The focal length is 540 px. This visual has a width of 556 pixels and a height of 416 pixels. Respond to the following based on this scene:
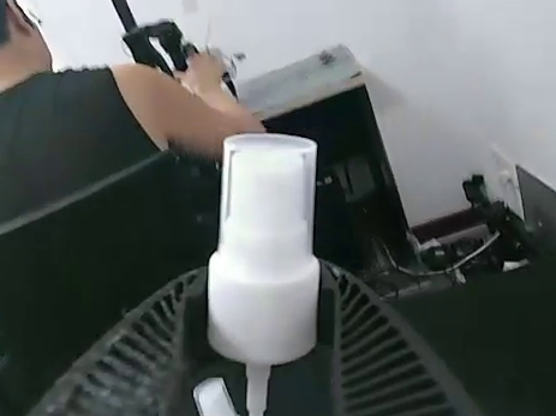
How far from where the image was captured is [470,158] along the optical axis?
1.55m

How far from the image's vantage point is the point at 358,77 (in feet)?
4.88

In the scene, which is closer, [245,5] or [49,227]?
[49,227]

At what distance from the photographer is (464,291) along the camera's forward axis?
47.5cm

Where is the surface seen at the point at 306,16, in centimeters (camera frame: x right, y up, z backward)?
(8.6, 57.5, -160.5)

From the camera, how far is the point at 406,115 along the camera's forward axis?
155.4 centimetres

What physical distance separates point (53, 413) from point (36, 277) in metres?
0.69

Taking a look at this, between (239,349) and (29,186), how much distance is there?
0.73 metres

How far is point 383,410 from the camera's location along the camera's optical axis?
89 millimetres

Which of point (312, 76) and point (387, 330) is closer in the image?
point (387, 330)

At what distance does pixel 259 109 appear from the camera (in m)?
1.52

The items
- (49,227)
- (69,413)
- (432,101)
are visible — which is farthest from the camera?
(432,101)

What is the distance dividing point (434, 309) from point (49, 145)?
566 millimetres

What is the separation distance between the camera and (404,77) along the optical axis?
1.50 m

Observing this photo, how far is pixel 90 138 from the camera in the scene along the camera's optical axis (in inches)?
30.30

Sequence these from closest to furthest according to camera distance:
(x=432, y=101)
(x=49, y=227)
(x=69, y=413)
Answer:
(x=69, y=413) < (x=49, y=227) < (x=432, y=101)

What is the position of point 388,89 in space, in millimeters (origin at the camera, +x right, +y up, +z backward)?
(315, 338, -1532)

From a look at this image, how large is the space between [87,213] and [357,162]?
1.07 metres

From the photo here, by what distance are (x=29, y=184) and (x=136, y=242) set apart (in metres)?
0.17

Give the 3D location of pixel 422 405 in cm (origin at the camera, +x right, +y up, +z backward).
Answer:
(2.3, -3.2, -8.9)

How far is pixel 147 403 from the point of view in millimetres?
91

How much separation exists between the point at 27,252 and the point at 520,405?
58.6 cm
